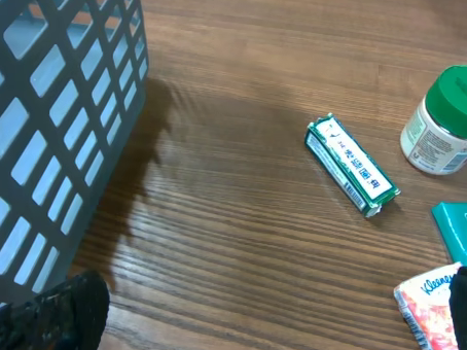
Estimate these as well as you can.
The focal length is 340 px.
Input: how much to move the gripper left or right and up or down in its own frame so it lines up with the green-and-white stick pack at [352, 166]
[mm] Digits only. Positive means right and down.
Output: (+62, +53)
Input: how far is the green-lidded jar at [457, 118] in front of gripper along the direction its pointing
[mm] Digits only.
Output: 184
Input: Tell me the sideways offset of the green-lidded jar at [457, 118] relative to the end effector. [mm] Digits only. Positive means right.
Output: +140
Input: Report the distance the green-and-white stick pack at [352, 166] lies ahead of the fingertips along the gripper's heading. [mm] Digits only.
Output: 189
